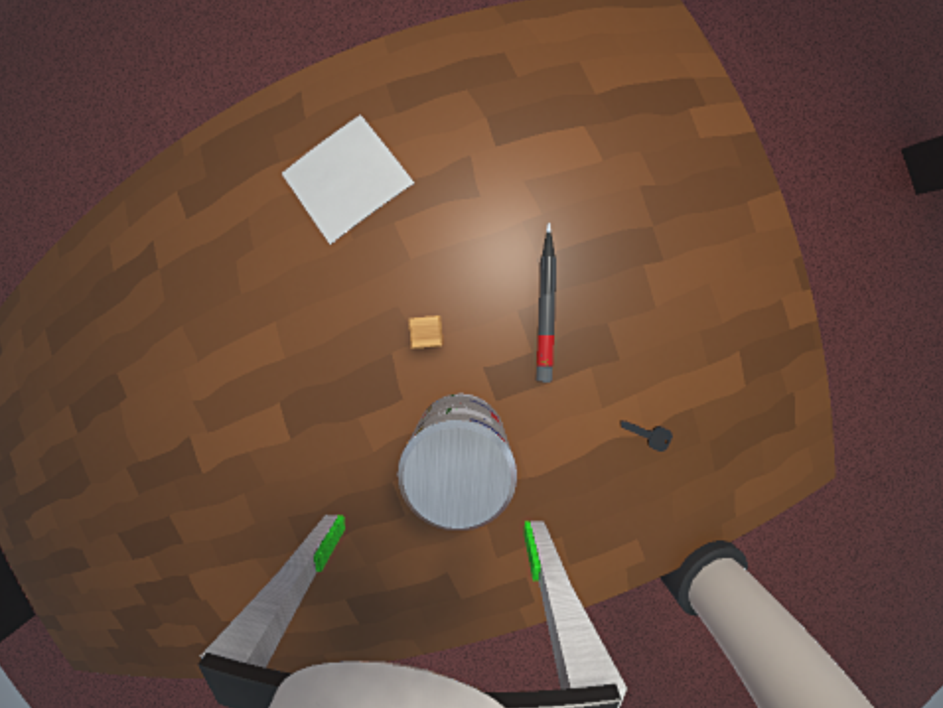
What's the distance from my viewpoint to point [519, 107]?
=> About 32.2 cm from the camera.
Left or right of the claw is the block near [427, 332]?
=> Confirmed: left.
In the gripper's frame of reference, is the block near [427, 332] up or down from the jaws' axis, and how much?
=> I'd say 7.0 cm up.
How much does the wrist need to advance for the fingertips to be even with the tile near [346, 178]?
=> Something like 19.9 cm.
